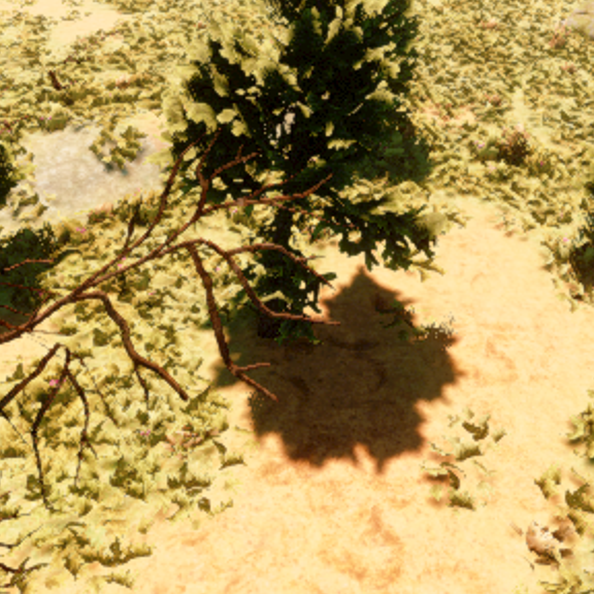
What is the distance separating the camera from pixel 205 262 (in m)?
10.6

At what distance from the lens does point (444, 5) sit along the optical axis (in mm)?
17636

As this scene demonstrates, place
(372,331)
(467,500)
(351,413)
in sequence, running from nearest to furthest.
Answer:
(467,500) → (351,413) → (372,331)

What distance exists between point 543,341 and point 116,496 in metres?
5.74

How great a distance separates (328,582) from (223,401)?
2.52 m

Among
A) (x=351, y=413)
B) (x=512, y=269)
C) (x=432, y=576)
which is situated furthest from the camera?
(x=512, y=269)

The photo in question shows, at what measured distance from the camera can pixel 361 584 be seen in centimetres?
696

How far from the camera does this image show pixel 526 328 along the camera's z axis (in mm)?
9529

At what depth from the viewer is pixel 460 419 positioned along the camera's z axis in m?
8.31

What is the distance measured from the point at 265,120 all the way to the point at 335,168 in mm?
1062

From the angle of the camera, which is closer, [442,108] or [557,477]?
[557,477]

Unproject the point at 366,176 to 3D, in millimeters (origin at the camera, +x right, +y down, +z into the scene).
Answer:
(1327, -2300, 12076)

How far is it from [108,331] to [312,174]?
14.3ft

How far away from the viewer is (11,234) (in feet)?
37.0

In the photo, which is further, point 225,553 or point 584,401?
point 584,401

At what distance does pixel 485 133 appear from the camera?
42.4 feet

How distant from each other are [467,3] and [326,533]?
15775 millimetres

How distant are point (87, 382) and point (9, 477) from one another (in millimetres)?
1423

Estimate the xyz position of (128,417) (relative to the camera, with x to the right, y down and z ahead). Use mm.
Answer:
(-1873, 1290, 8540)

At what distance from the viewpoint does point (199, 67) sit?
6725mm

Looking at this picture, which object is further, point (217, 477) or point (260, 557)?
point (217, 477)

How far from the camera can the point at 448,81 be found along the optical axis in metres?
14.5

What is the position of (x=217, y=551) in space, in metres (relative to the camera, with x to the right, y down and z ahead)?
(-0.69, 2.37, 7.25)
